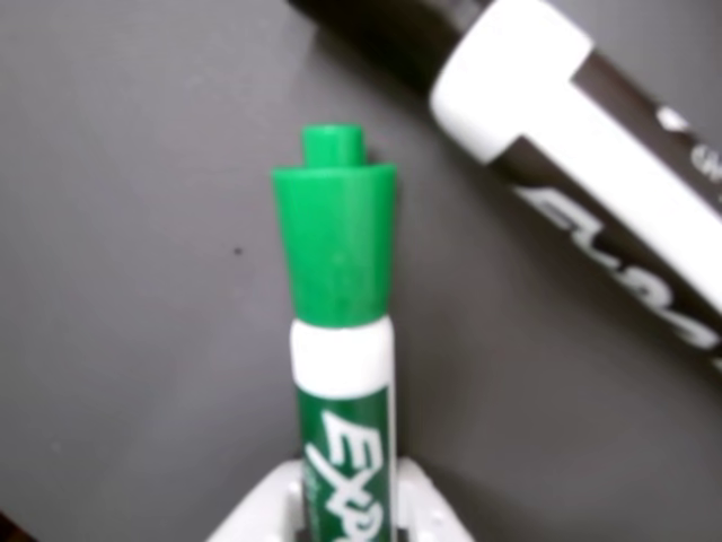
Operator: Between pixel (77, 489) and pixel (522, 245), which is nearer the lens?
Robot: pixel (522, 245)
Operator: Measure how far pixel (69, 282) and pixel (202, 482) are from each other.
Robot: 6.5 centimetres
Operator: distance camera pixel (429, 315)
Robot: 8.0 centimetres
Operator: Looking at this photo, what's the depth of pixel (69, 282)?
Robot: 9.9 centimetres
Operator: I'd like the distance from the camera to pixel (262, 92).
Robot: 7.2 centimetres
